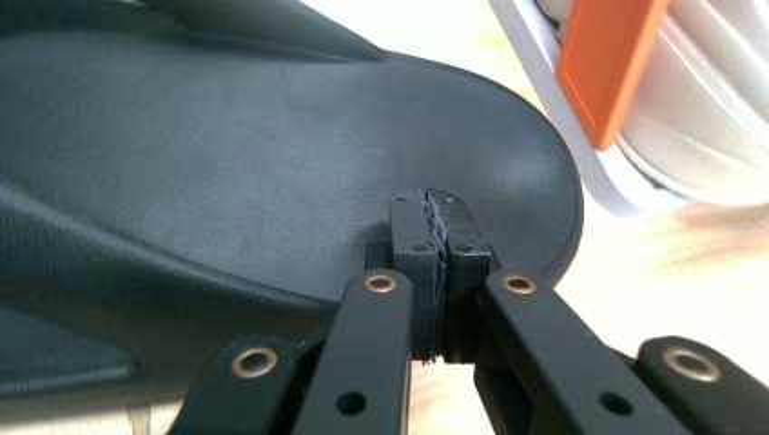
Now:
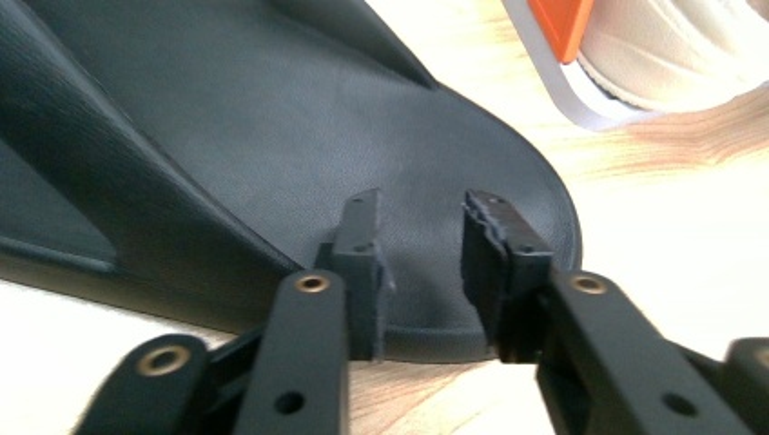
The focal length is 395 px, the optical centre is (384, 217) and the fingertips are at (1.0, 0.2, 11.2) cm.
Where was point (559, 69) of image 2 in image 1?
[595, 156]
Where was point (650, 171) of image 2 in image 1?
[701, 261]
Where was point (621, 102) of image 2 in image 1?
[670, 192]
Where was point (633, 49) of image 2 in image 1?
[685, 139]
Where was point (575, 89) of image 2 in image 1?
[613, 178]
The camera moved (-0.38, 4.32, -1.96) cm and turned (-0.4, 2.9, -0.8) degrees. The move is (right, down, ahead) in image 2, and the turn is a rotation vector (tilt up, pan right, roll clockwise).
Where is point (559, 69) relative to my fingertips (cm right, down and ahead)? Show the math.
In image 1: (595, 156)
Lens distortion: small
With the camera's turn undone = (595, 156) rotated by (0.4, -2.9, 0.8) degrees = (571, 157)
Parallax in y = 157 - 69 = 88 px
Pixels from centre = 157 - 217 = -60 px
Depth = (focal length * move down - pixels from centre * move ahead) / parallax = (395 * 4.32 - (-60) * (-1.96)) / 88 = (1706.4 - 117.6) / 88 = 1588.8 / 88 = 18.1 cm
Right of the camera = (x - centre x) * depth / focal length = (559 - 384) * 18.1 / 395 = 8.0 cm
Down from the camera = (y - centre y) * depth / focal length = (69 - 217) * 18.1 / 395 = -6.8 cm
Offset = (right, down, depth) - fingertips = (8.0, -6.8, 18.1) - (1.0, 0.2, 11.2) = (7.0, -7.0, 6.9) cm
Between the fingers? no
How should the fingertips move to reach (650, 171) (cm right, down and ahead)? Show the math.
In image 1: (701, 261)
Lens distortion: small
With the camera's turn undone = (701, 261) rotated by (0.4, -2.9, 0.8) degrees = (669, 261)
Parallax in y = 261 - 171 = 90 px
Pixels from centre = 261 - 217 = 44 px
Depth = (focal length * move down - pixels from centre * move ahead) / parallax = (395 * 4.32 - 44 * (-1.96)) / 90 = (1706.4 - (-86.24)) / 90 = 1792.64 / 90 = 19.9 cm
Right of the camera = (x - centre x) * depth / focal length = (650 - 384) * 19.9 / 395 = 13.4 cm
Down from the camera = (y - centre y) * depth / focal length = (171 - 217) * 19.9 / 395 = -2.3 cm
Offset = (right, down, depth) - fingertips = (13.4, -2.3, 19.9) - (1.0, 0.2, 11.2) = (12.4, -2.5, 8.7) cm
Between the fingers? no
